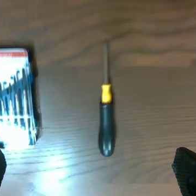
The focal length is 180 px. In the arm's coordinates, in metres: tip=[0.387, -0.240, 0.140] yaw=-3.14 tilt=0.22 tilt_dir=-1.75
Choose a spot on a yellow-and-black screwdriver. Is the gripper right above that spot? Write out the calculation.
Yellow-and-black screwdriver: at (105, 119)
Where the gripper would land: (83, 99)
Offset right in the image ≈ 0.029 m
Offset up in the image ≈ -0.025 m
Image right, in the arm's axes = (cos(yaw), sin(yaw)) = (cos(-3.14), sin(-3.14)) = (-1.000, -0.002)
Image up, in the arm's axes = (-sin(yaw), cos(yaw)) = (0.002, -1.000)
Move = offset right × image right + offset up × image up = 0.029 × (-1.000, -0.002) + (-0.025) × (0.002, -1.000) = (-0.029, 0.025) m
Goal = tip + move = (0.387, -0.240) + (-0.029, 0.025) = (0.358, -0.215) m
Distance to move = √((-0.029)² + 0.025²) = 0.038 m
Lined up (within 0.02 m)? 0.038 ≥ 0.02, so no
